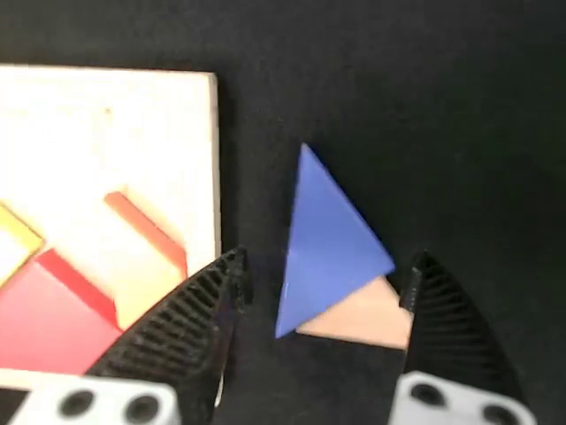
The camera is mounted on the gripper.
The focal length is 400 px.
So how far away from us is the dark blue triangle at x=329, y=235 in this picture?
0.122 meters
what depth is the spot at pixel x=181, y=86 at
0.110 meters
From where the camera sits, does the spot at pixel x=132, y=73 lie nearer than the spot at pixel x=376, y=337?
yep
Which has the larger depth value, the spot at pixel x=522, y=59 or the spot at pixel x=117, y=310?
the spot at pixel x=117, y=310
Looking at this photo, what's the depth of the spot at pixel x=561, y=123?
0.114 meters
